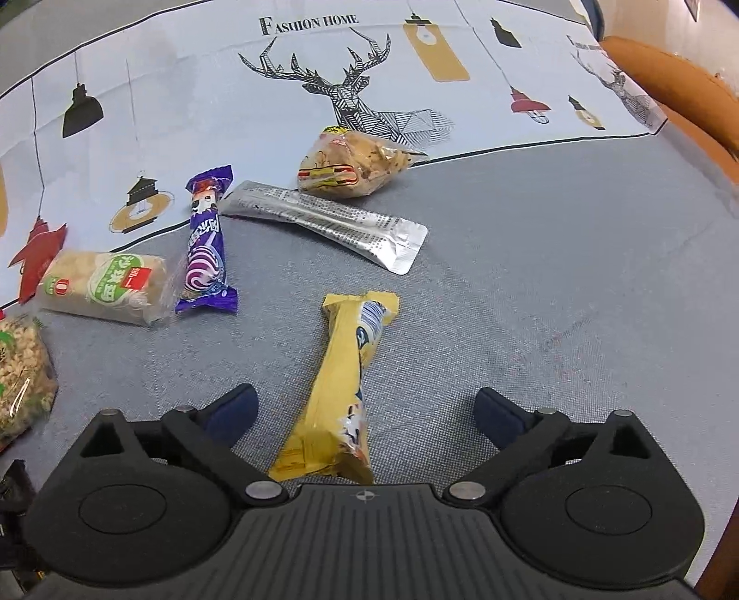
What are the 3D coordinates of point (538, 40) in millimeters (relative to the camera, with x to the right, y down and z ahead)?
(301, -468, 410)

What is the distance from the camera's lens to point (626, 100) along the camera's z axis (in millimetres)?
461

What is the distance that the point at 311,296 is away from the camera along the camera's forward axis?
18.8 cm

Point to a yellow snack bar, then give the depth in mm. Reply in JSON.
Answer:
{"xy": [344, 383], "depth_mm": 113}

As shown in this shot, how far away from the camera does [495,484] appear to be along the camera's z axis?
2.27 inches

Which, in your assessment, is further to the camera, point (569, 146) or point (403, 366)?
point (569, 146)

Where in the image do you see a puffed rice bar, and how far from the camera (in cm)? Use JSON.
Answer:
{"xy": [106, 286], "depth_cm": 16.2}

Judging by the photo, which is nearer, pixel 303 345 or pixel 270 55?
pixel 303 345

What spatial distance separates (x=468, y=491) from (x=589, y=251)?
0.234 m

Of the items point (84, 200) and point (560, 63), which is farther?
point (560, 63)

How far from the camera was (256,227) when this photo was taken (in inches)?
9.00

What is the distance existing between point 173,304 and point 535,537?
204 millimetres

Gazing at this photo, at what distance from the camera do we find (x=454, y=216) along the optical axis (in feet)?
0.781

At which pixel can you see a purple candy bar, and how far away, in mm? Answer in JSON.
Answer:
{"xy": [205, 244], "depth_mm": 186}

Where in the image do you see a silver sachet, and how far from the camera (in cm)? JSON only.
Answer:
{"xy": [333, 224], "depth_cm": 21.7}

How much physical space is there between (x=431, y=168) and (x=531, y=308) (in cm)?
16.7

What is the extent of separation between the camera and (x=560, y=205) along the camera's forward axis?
25.7 cm

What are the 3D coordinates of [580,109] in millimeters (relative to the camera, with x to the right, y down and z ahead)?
(340, -316, 402)

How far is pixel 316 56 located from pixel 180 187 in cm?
21.6

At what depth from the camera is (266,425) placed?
13.8cm

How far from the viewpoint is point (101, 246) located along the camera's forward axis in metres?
0.219
